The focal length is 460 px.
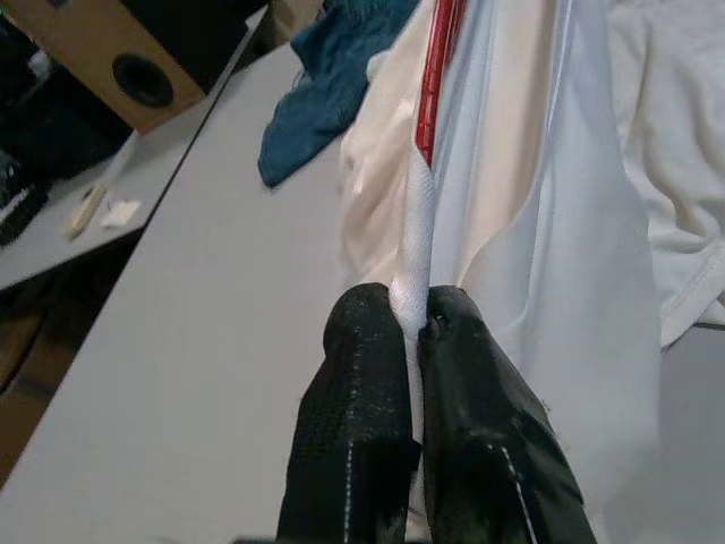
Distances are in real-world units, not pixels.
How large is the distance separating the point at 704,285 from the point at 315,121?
0.42 m

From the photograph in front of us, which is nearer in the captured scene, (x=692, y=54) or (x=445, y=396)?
(x=445, y=396)

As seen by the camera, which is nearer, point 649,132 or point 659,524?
point 659,524

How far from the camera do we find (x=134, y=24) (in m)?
0.78

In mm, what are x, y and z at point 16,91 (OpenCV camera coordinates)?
(-740, -387, 968)

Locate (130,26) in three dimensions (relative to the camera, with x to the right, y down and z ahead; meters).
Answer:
(-0.405, -0.427, 0.786)

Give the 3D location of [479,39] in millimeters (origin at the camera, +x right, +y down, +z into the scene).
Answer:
(33, -66, 129)

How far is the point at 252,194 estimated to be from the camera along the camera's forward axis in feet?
1.77

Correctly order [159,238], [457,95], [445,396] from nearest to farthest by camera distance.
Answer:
[445,396] → [457,95] → [159,238]

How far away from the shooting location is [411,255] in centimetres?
8.3

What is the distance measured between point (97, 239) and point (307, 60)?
44.8cm

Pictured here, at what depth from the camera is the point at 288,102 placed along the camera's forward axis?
57.2 cm

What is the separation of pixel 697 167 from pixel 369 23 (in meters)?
0.42

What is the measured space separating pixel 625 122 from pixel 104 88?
971mm

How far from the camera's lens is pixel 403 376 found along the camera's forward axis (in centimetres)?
6.7

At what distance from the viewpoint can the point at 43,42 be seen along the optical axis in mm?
840

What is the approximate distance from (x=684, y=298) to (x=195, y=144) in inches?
28.83

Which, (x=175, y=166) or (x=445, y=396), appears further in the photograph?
(x=175, y=166)

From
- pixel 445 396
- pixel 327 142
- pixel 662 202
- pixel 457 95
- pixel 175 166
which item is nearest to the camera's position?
pixel 445 396

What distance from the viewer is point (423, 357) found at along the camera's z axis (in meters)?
0.07

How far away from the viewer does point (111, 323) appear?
0.56m

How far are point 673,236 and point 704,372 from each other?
6.3cm

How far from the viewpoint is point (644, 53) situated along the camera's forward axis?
24.0cm
